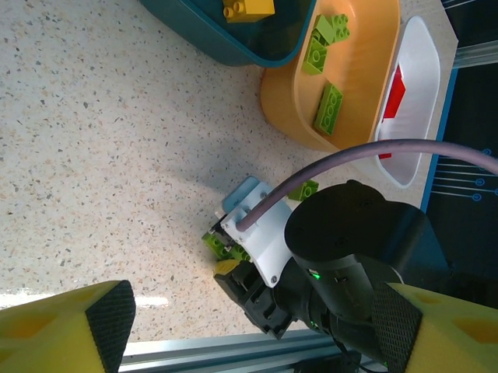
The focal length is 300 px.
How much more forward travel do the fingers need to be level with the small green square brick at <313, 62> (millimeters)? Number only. 328
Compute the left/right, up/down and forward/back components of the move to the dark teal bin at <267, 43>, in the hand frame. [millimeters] right by 12 / up by 63 / forward by 274
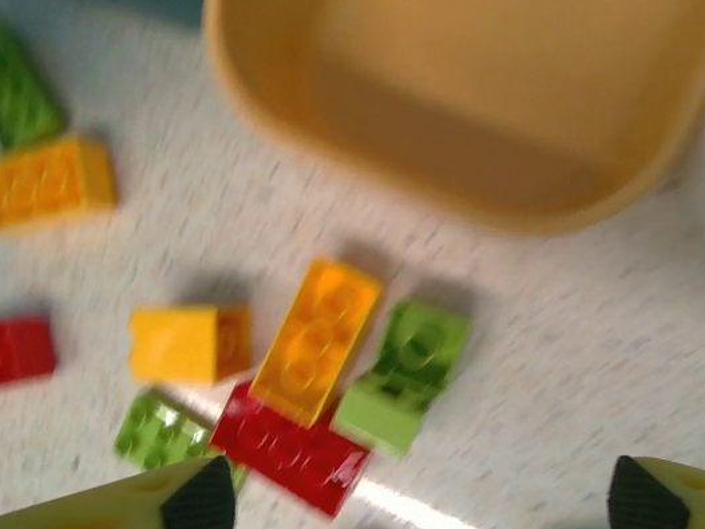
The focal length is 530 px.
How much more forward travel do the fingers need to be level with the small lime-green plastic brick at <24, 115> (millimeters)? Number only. 193
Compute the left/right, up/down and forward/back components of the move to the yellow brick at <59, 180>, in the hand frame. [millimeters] left by 165 / up by 12 / forward by 167
